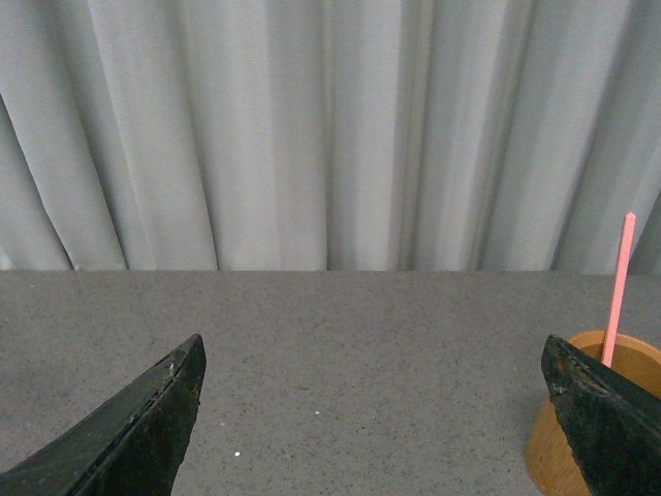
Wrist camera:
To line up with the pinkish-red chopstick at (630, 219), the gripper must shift right.
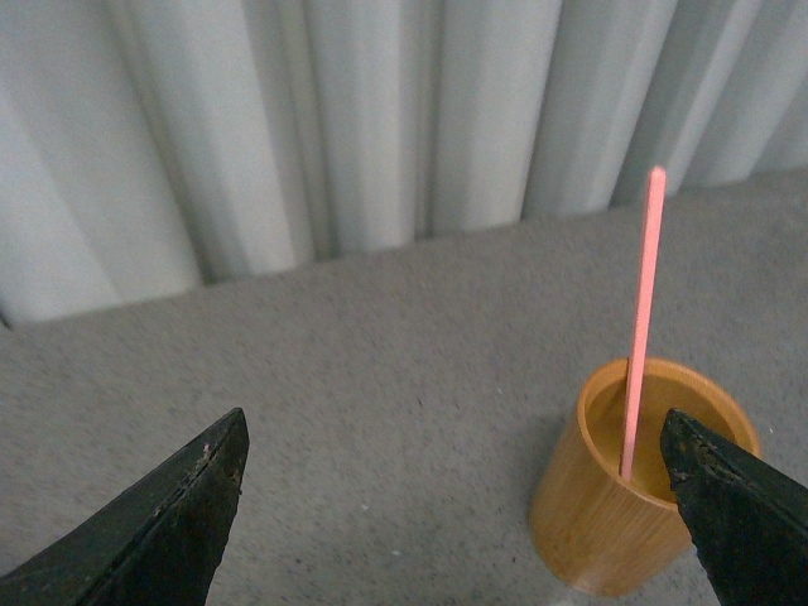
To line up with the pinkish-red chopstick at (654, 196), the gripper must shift right.
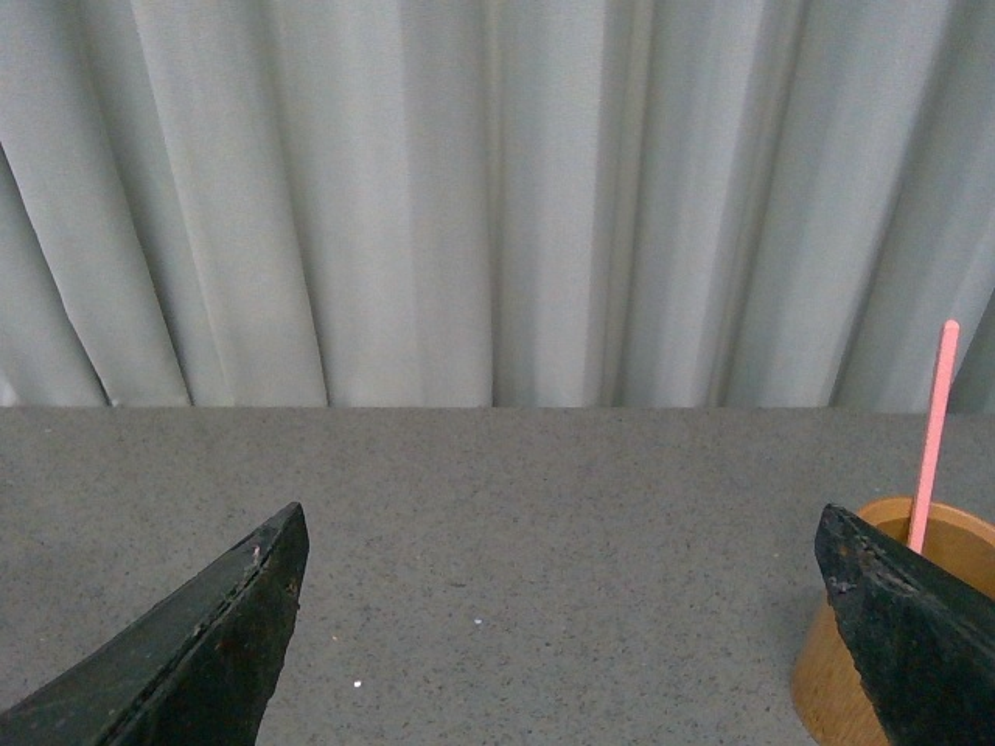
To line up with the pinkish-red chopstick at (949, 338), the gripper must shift right.
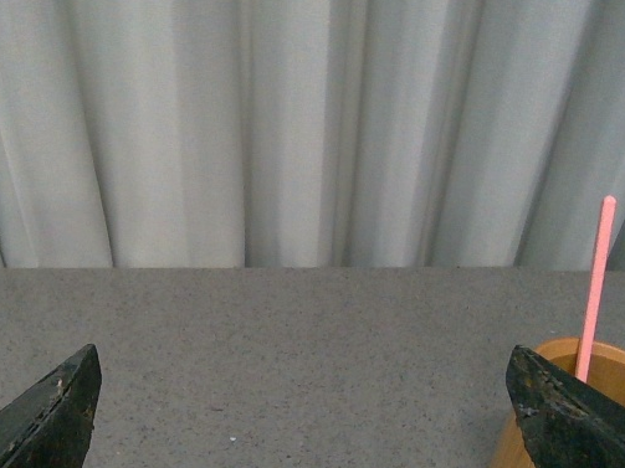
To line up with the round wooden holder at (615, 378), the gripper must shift right.
